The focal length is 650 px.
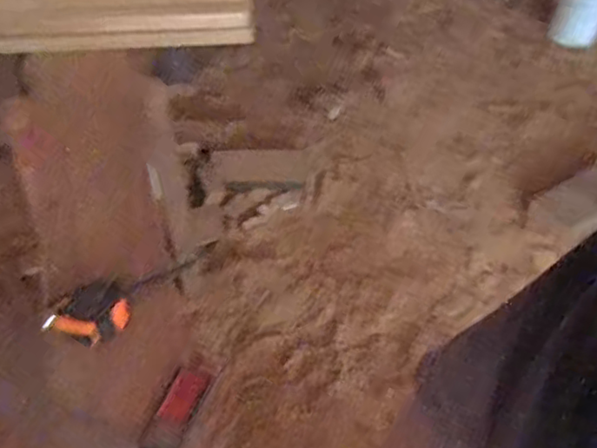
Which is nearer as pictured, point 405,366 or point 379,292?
point 405,366

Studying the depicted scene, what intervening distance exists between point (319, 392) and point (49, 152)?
102.3 centimetres

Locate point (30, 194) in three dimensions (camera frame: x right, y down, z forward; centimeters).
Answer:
(-72.6, -8.1, 170.0)

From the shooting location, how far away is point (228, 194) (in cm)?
172.3

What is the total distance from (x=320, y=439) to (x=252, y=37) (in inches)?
34.01

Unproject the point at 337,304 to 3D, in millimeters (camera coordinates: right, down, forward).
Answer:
(97, 201, 1629)

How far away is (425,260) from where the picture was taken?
68.43 inches

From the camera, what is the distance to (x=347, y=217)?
179.7 centimetres

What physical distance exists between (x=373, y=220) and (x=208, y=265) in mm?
495

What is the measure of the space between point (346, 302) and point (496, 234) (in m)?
0.485

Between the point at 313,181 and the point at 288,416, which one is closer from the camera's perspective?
the point at 288,416

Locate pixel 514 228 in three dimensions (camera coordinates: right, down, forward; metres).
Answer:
(0.577, 0.013, 1.797)

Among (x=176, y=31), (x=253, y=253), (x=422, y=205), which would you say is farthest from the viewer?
(x=422, y=205)

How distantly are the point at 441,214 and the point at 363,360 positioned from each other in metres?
0.486

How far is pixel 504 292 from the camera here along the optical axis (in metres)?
1.676

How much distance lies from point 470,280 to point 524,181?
12.64 inches

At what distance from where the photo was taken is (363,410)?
146.4 cm

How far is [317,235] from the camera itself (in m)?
1.785

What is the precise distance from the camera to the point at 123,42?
101.2cm

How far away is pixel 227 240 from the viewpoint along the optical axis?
1639 mm

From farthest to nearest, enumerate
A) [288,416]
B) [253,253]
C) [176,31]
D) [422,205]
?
1. [422,205]
2. [253,253]
3. [288,416]
4. [176,31]

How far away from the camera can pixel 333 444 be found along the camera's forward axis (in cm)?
142.5

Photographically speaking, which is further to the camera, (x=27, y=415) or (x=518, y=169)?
(x=518, y=169)
